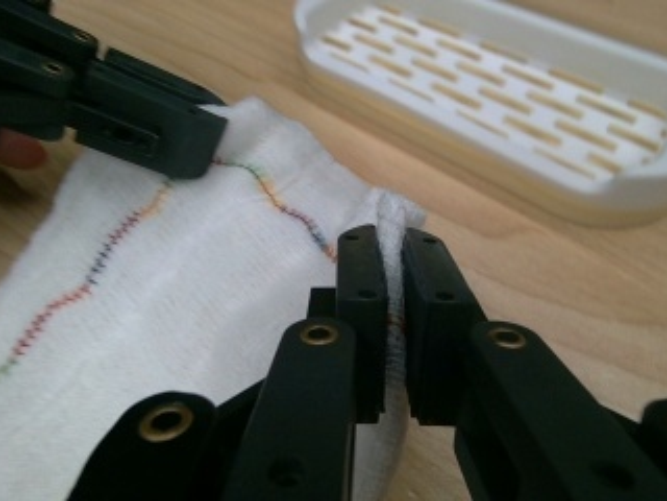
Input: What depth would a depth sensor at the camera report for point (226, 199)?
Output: It's roughly 142 mm from the lens.
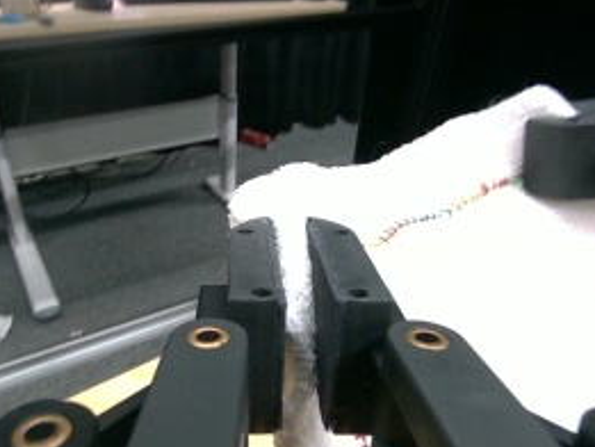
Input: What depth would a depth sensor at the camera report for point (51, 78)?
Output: It's roughly 1590 mm from the lens.
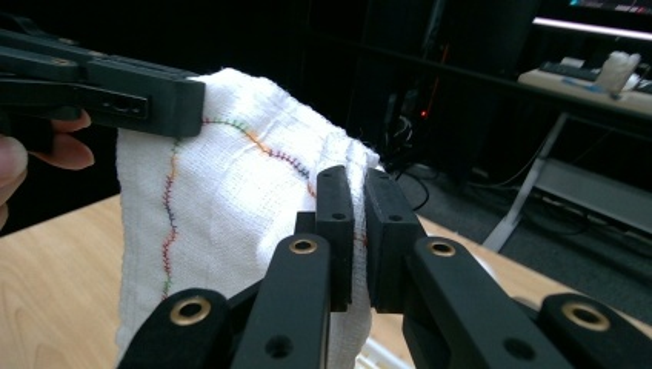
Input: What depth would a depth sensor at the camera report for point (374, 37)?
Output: It's roughly 1413 mm from the lens.
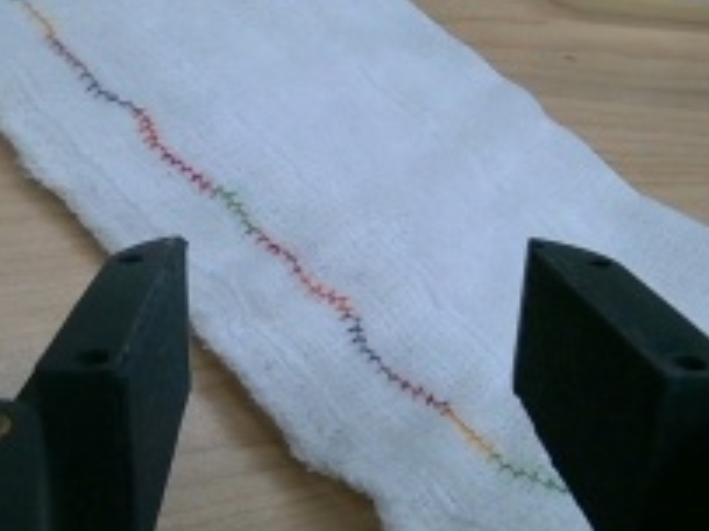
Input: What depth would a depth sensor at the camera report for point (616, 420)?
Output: It's roughly 81 mm from the lens.
